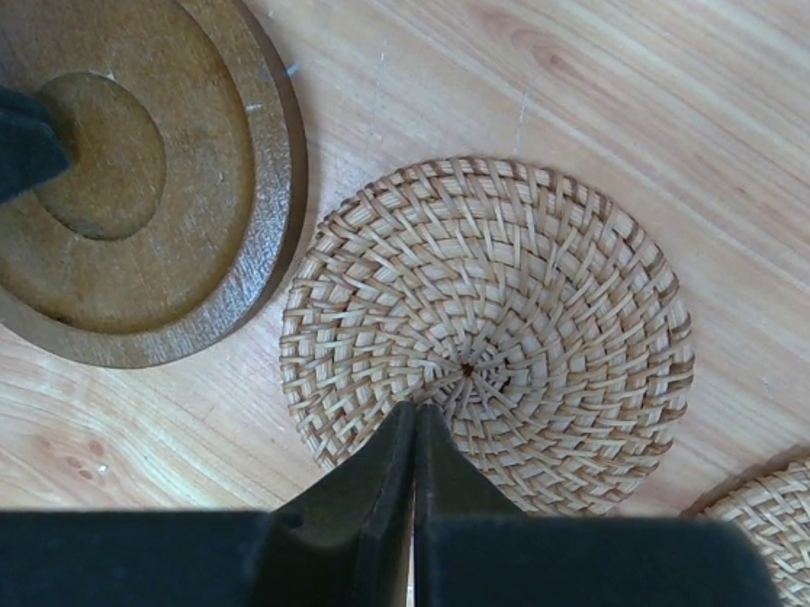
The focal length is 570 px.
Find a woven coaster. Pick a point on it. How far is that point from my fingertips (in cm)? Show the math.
Where the fingertips would meet: pixel (417, 419), depth: about 14.9 cm
Woven coaster: pixel (492, 291), depth: about 14.0 cm
Forward = object depth - fingertip depth = 14.0 - 14.9 = -0.9 cm
Right of the fingertips: about 1.9 cm
Down from the fingertips: about -3.3 cm
Distance = sqrt(forward^2 + right^2 + down^2) = sqrt((-0.9)^2 + 1.9^2 + (-3.3)^2) = 3.9 cm
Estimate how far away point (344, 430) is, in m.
0.157
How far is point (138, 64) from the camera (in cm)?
13.2
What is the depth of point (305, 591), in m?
0.042
